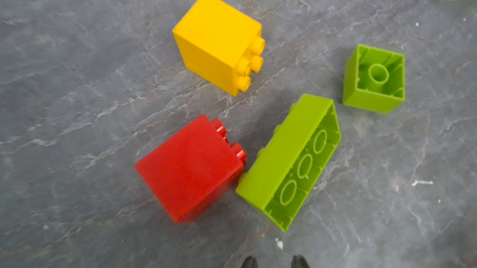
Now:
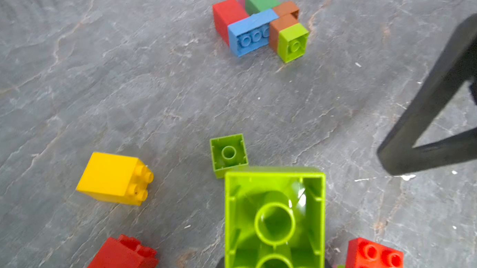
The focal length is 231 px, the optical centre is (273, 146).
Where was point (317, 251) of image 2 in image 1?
moved
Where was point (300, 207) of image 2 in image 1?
moved
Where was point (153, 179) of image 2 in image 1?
[260, 70]
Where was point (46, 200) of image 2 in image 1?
[123, 39]
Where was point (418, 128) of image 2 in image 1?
moved
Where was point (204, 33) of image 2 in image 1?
out of view
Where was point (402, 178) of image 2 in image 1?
out of view
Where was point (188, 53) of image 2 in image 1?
out of view
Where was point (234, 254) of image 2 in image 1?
moved
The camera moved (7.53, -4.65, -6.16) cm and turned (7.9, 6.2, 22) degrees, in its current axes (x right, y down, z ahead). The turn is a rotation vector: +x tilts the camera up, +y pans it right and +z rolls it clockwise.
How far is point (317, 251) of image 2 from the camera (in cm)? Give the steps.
Same point in image 1: it moved, so can't triangulate
Depth ≈ 7.4 cm
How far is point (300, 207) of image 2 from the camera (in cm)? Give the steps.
Same point in image 1: it moved, so can't triangulate
Depth ≈ 8.0 cm
